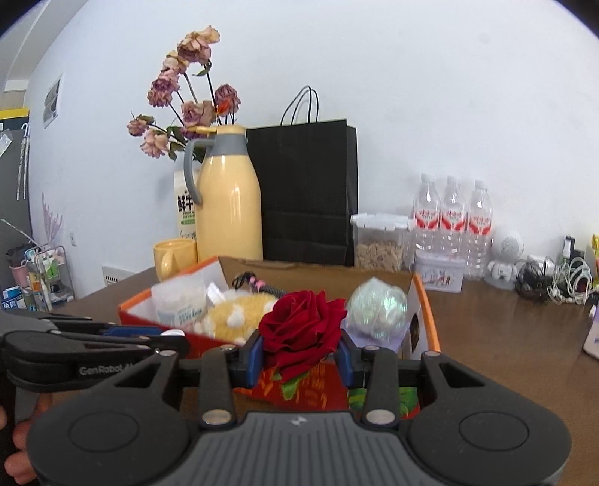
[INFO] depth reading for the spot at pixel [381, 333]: 26.3 centimeters
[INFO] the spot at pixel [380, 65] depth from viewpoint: 51.4 centimeters
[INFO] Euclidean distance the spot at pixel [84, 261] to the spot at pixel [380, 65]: 167.8 centimeters
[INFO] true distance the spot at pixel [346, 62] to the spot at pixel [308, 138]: 25.6 centimeters
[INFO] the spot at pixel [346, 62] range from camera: 54.0 centimeters
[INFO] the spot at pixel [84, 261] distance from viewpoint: 125.4 centimeters
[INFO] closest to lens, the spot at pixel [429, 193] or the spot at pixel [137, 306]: the spot at pixel [137, 306]
